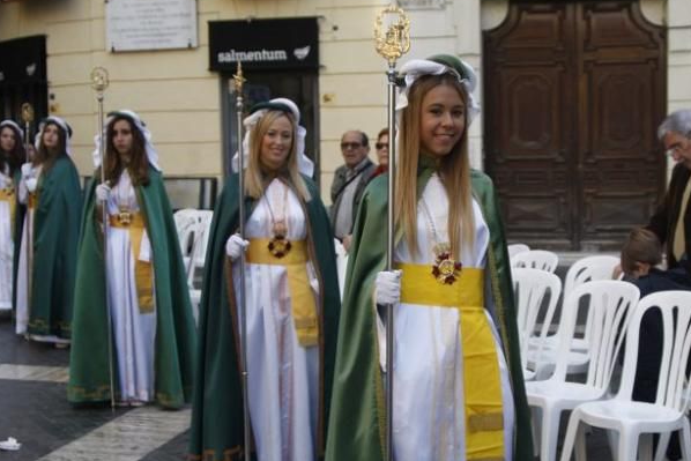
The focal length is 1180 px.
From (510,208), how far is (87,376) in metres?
10.2

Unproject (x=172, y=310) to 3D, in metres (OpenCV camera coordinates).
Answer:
(-1.16, 0.54, 8.01)

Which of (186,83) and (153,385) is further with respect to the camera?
(186,83)

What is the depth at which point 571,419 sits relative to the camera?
17.8 feet

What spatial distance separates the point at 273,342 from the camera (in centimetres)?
595

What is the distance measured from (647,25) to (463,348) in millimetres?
13455

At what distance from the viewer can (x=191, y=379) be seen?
316 inches

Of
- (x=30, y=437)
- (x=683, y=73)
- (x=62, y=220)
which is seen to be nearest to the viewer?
(x=30, y=437)

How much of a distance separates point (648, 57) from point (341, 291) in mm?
10762

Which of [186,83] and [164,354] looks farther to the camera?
[186,83]

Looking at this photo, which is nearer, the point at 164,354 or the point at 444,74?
the point at 444,74

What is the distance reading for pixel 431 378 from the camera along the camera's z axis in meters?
3.98

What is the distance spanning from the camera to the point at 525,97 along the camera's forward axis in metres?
17.0

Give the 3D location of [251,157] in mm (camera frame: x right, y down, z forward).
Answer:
(-481, -372, 6089)

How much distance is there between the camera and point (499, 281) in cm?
415

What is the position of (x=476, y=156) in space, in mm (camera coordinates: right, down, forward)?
(1892, -1066, 16981)

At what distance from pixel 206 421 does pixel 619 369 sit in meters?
2.54

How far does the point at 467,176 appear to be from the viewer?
414 cm

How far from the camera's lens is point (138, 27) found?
18420 mm

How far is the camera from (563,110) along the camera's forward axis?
55.3 feet

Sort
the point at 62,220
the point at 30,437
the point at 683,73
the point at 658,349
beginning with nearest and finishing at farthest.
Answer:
the point at 658,349, the point at 30,437, the point at 62,220, the point at 683,73

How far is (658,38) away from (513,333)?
13.2 metres

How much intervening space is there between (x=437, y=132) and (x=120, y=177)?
455 centimetres
